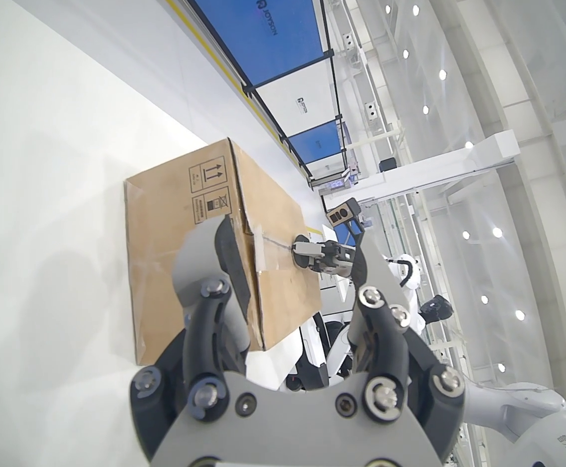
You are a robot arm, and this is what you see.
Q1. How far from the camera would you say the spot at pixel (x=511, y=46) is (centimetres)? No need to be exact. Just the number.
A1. 389

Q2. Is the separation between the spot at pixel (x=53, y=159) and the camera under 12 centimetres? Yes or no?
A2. No

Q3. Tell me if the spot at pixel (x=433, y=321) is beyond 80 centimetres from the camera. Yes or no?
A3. Yes

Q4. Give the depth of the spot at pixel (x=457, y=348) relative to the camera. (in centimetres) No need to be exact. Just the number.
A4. 556

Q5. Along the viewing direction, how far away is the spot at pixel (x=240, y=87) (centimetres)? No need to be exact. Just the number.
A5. 284

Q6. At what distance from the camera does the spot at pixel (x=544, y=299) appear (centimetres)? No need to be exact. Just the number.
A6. 454

